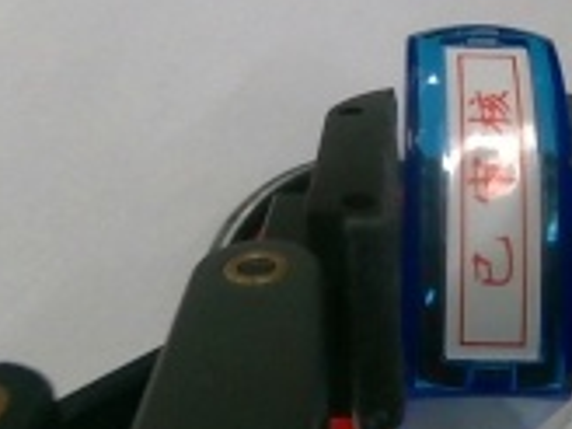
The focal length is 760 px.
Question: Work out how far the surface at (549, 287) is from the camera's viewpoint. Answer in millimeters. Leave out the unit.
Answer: 93

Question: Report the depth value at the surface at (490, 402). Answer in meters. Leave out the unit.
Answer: 0.096

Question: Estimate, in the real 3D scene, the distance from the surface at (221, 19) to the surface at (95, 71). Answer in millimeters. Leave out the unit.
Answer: 33

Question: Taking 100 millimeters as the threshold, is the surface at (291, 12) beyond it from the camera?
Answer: yes

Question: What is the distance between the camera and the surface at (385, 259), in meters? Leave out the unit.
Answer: 0.086

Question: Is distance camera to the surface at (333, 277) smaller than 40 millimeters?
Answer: no

